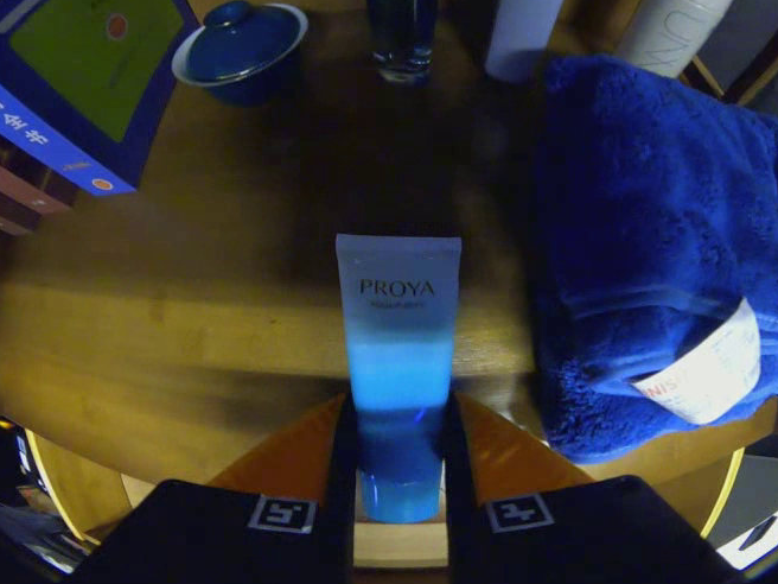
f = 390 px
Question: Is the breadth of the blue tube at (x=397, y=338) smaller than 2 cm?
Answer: No.

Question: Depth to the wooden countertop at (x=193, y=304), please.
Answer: Roughly 17.1 cm.

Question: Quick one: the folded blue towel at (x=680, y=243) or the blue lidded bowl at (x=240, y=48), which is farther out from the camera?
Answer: The blue lidded bowl.

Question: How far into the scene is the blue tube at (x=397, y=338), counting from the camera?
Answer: Roughly 11.1 cm.

